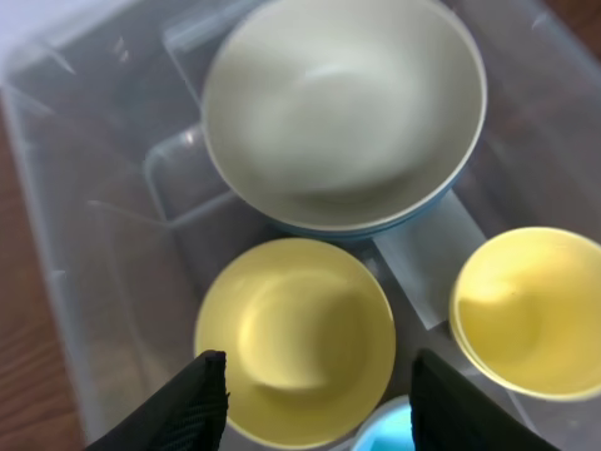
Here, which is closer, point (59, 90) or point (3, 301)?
point (59, 90)

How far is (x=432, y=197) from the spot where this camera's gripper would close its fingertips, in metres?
0.147

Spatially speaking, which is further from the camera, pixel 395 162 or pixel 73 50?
pixel 395 162

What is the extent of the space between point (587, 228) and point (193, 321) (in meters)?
0.297

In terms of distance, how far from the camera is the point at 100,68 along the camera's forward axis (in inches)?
10.45

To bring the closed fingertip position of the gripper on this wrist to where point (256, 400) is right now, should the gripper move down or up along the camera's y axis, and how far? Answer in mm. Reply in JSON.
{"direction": "down", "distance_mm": 75}

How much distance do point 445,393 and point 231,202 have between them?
28.5cm

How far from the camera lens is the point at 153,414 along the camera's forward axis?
6.5cm

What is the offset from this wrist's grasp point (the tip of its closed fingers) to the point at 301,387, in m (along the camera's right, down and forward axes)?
(0.000, 0.073, 0.171)

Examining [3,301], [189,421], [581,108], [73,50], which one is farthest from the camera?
[3,301]

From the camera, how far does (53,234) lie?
0.685 feet

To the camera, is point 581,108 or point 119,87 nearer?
point 119,87

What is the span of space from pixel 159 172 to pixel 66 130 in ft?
0.334

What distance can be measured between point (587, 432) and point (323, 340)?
6.85 inches

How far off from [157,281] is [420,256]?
0.615ft

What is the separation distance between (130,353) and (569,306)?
0.236 m

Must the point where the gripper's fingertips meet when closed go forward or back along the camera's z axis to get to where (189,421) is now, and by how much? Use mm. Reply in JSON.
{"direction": "back", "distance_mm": 24}

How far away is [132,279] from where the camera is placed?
0.823 ft

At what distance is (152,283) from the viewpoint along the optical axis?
272 millimetres

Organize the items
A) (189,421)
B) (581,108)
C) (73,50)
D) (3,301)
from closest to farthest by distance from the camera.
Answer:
(189,421), (73,50), (581,108), (3,301)

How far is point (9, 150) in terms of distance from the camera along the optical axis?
399 millimetres

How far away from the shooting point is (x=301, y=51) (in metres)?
0.287

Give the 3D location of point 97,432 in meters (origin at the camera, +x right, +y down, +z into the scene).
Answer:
(-0.087, 0.089, 0.175)

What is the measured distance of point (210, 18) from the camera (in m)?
0.264

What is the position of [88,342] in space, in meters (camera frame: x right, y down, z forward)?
(-0.101, 0.056, 0.194)

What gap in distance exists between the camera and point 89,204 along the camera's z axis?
0.814 feet

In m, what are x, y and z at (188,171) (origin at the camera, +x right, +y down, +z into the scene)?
(-0.097, -0.047, 0.355)
